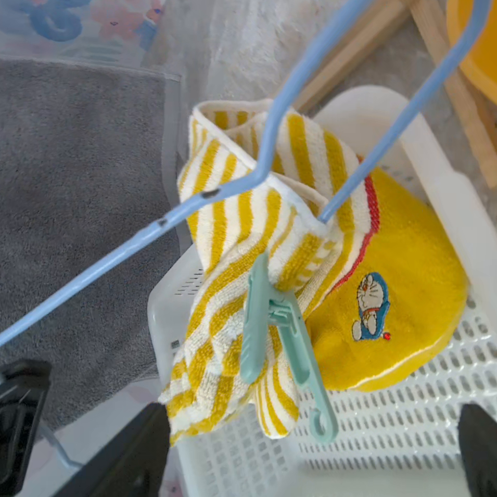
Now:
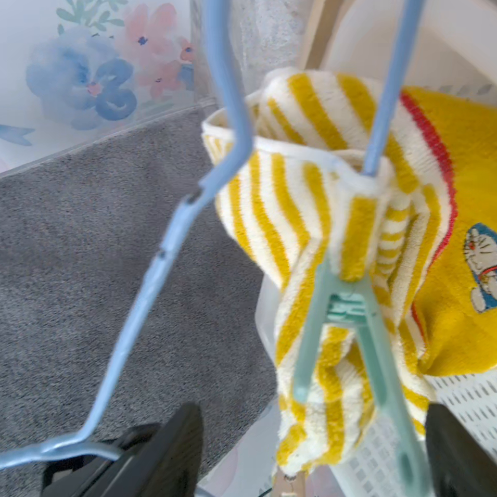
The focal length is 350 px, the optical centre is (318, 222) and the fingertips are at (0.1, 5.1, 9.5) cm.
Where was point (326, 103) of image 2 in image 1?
[310, 146]
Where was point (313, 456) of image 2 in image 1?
[193, 419]
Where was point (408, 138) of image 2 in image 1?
[358, 195]
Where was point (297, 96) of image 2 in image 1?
[290, 131]
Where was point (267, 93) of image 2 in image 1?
[264, 115]
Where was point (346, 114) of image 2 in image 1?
[322, 161]
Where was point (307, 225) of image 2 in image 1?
[252, 227]
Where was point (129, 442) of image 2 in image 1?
[16, 372]
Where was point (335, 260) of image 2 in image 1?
[276, 274]
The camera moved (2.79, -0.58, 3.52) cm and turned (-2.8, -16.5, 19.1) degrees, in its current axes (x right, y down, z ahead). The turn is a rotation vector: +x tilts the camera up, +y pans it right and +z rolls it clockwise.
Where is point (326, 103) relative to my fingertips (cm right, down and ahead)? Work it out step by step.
Same point in image 1: (310, 146)
Lens distortion: small
With the camera's turn undone = (310, 146) rotated by (2.8, 16.5, -19.1) degrees = (383, 116)
Shift in x = 383 - 326 = 57 px
Pixels from centre = 383 - 318 = 65 px
Depth = (focal length * move right - pixels from centre * move ahead) / shift = (350 * 2.79 - 65 * 3.52) / 57 = (976.5 - 228.8) / 57 = 747.7 / 57 = 13.1 cm
Right of the camera: about 0.3 cm
Down from the camera: about -4.1 cm
Offset = (right, down, depth) - fingertips = (0.3, -4.1, 13.1) - (0.1, 5.1, 9.5) = (0.2, -9.2, 3.6) cm
Would closing now pinch that exact spot? no
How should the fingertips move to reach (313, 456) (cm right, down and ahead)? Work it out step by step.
Same point in image 1: (193, 419)
Lens distortion: small, but non-square pixels can throw off triangulation
Depth: about 15.5 cm
Right of the camera: about -0.2 cm
Down from the camera: about 9.7 cm
Offset = (right, down, depth) - fingertips = (-0.2, 9.7, 15.5) - (0.1, 5.1, 9.5) = (-0.3, 4.6, 6.0) cm
Would closing now pinch that exact spot? no
